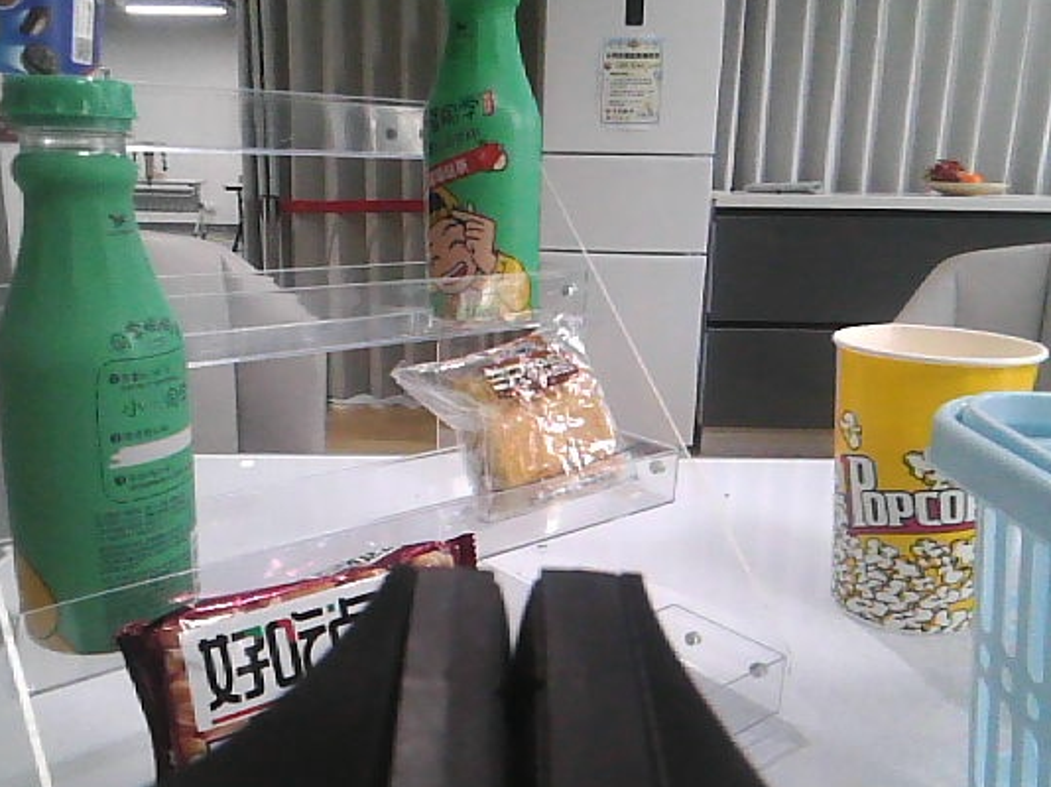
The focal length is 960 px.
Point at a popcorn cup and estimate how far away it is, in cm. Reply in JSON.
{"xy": [902, 555], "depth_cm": 59.1}
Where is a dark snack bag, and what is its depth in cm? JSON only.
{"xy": [211, 664], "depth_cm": 33.1}
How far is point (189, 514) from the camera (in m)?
0.38
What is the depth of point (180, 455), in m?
0.37
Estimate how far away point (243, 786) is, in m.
0.07
